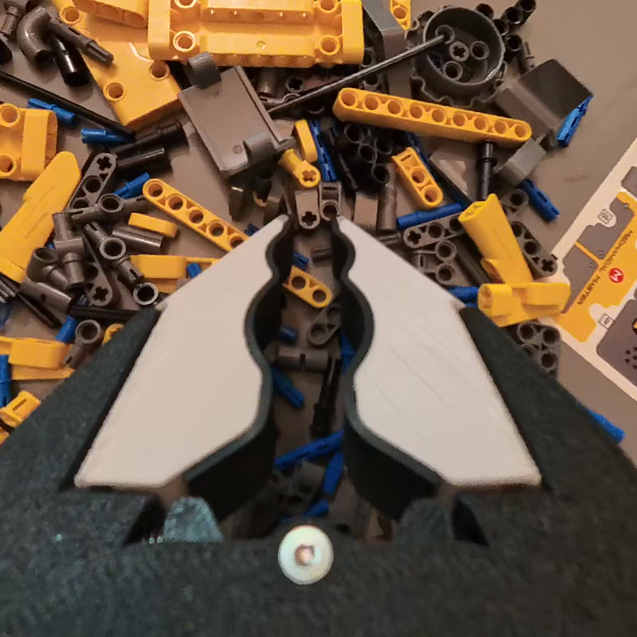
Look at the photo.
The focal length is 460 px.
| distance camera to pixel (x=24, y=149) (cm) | 14 |
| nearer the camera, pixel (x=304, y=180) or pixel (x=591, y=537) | pixel (x=591, y=537) |
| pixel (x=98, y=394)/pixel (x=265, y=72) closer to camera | pixel (x=98, y=394) |
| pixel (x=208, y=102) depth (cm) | 14 |
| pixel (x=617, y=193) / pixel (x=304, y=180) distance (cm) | 12 |
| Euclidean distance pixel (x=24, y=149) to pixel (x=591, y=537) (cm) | 17 |
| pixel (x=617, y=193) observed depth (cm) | 17 |
